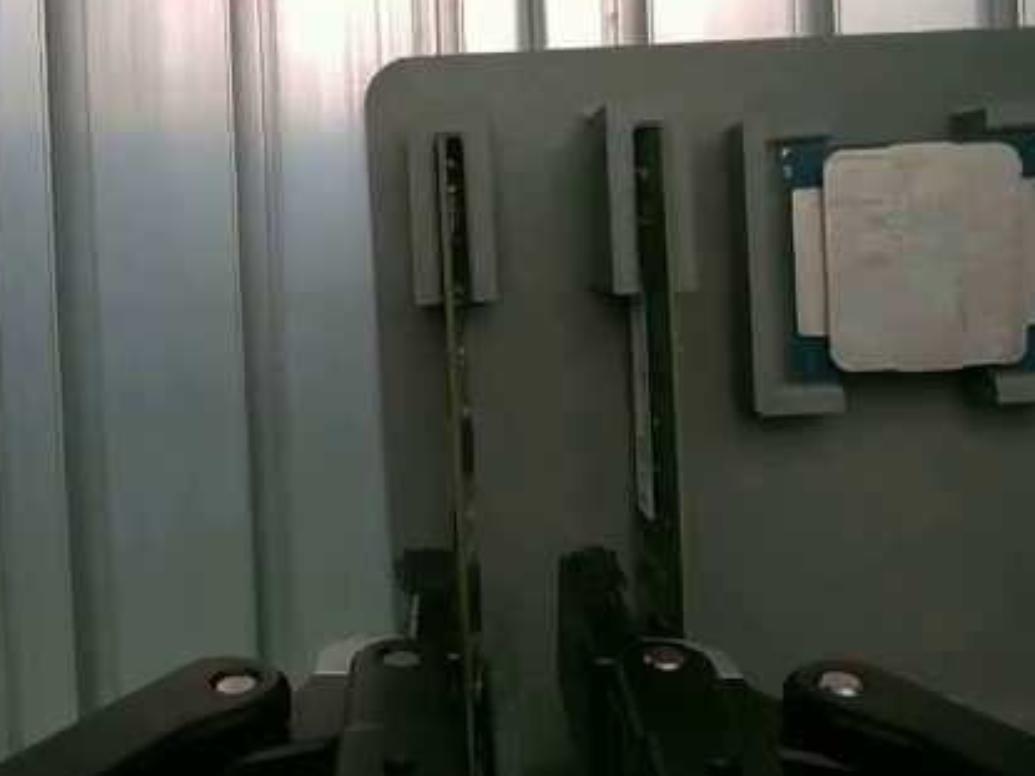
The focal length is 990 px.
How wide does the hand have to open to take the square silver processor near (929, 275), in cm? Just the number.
3.9
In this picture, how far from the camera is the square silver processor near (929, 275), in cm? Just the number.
18.7
